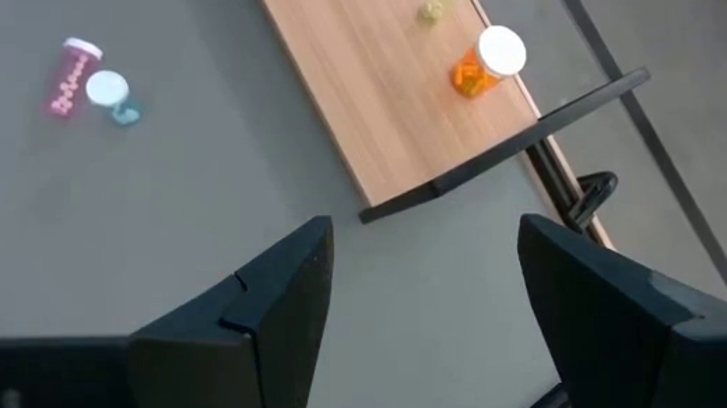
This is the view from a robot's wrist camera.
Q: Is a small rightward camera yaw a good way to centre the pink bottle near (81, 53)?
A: no
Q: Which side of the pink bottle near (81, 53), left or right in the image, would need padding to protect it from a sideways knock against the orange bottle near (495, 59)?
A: right
